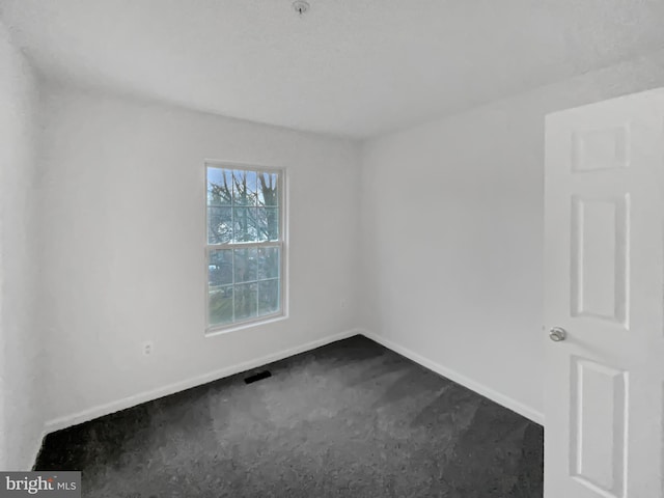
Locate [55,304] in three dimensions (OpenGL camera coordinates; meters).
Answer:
(-1.88, -0.38, -2.16)

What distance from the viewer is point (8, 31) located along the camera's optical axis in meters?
1.48

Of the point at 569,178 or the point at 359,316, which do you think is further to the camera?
the point at 359,316

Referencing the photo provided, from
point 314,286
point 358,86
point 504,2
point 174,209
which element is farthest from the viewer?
point 314,286

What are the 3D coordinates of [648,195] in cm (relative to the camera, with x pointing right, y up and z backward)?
(123, 21, -124)

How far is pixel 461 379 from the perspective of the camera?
2795 millimetres

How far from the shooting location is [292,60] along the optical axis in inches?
70.4

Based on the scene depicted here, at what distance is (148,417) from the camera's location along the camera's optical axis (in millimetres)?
2326

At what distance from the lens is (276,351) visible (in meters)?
3.28

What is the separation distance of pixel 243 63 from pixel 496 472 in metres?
2.76

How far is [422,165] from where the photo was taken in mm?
3045

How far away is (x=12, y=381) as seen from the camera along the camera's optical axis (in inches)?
61.9

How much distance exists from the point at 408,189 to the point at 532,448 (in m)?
2.27

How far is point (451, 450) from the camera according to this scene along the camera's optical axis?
6.58 feet

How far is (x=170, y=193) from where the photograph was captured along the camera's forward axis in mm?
2570

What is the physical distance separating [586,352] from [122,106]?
3.21 metres

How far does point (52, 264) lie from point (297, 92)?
2036 millimetres

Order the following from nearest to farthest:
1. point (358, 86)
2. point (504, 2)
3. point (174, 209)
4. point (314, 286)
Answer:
point (504, 2), point (358, 86), point (174, 209), point (314, 286)

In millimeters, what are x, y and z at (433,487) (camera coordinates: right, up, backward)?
(553, -1301, -1738)

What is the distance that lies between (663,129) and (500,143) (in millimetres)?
1265

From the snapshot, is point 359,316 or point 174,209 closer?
point 174,209

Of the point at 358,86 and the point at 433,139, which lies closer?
the point at 358,86

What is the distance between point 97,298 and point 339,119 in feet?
7.94
